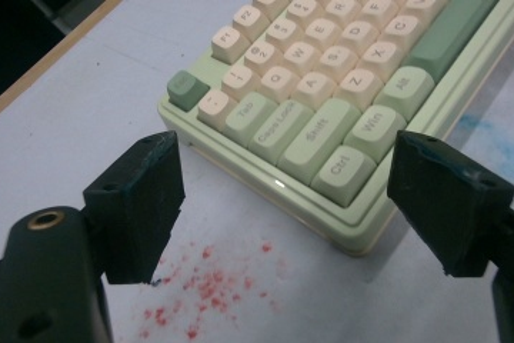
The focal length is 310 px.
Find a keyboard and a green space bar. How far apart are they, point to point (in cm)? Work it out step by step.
Keyboard: at (321, 75), depth: about 14.8 cm
Green space bar: at (434, 53), depth: about 13.4 cm
Difference in the image plane: about 4.7 cm
Depth difference = 14.8 - 13.4 = 1.4 cm
Straight-line distance = sqrt(difference in the image plane^2 + depth difference^2) = sqrt(4.7^2 + 1.4^2) = 4.9 cm
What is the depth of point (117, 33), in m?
0.319
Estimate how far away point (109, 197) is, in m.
0.071
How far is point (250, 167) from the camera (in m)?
0.145
